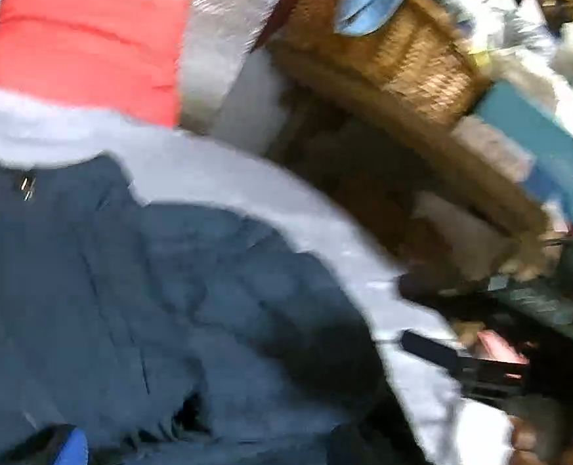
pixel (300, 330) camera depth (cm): 29.2
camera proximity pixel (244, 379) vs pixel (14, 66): pixel (244, 379)
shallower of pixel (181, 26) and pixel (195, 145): pixel (195, 145)
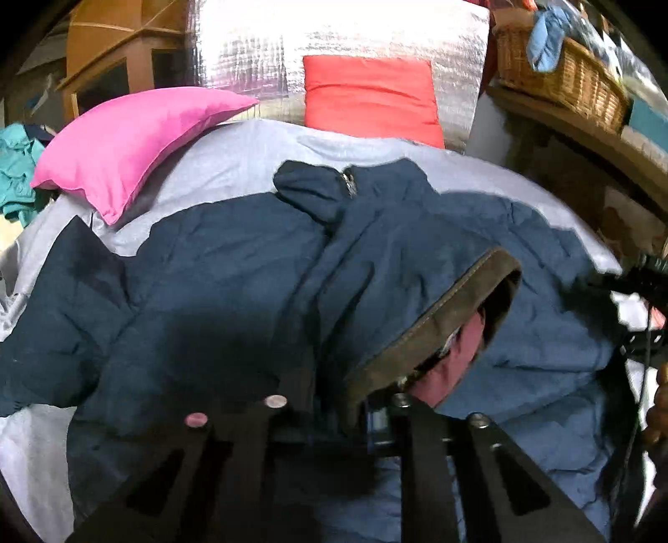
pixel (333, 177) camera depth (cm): 22.3
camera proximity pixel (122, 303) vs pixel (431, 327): pixel (431, 327)
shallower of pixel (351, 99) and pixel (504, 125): pixel (351, 99)
